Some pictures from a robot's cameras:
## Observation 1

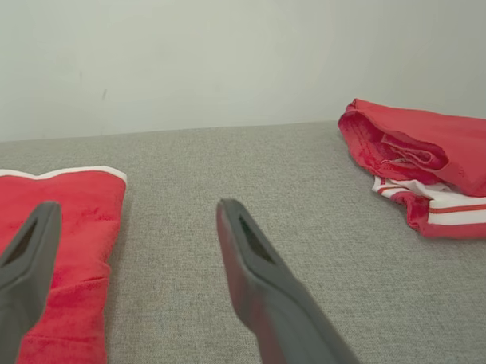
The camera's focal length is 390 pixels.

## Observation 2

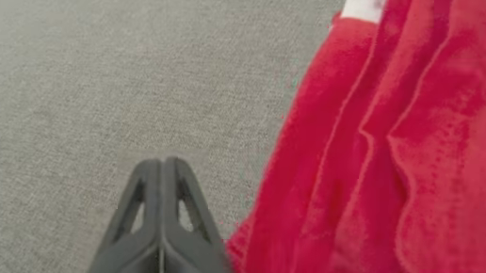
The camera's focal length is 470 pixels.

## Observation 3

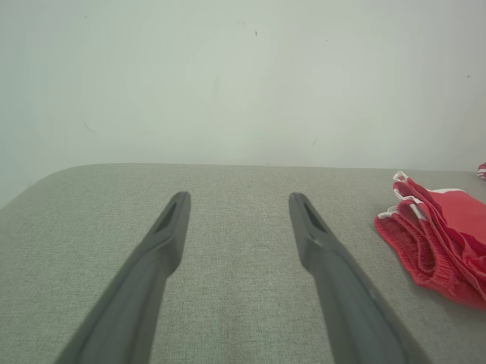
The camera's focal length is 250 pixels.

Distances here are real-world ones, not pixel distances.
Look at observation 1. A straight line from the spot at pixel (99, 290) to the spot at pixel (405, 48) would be sixty centimetres long.
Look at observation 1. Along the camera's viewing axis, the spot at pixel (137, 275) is twenty-four centimetres out.
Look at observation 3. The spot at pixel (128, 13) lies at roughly fifty centimetres from the camera.
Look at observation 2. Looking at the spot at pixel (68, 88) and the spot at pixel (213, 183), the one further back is the spot at pixel (68, 88).
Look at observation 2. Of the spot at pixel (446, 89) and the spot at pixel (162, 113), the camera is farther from the spot at pixel (162, 113).
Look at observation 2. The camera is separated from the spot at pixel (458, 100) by twelve centimetres.
